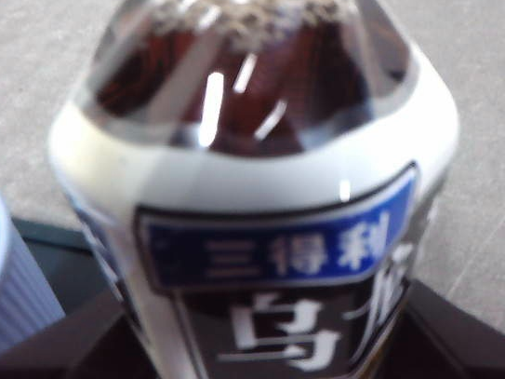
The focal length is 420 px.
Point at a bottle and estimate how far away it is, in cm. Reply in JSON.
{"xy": [252, 143], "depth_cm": 6.1}
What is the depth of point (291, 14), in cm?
10.7
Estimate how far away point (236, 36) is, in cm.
9.4
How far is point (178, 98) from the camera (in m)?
0.067
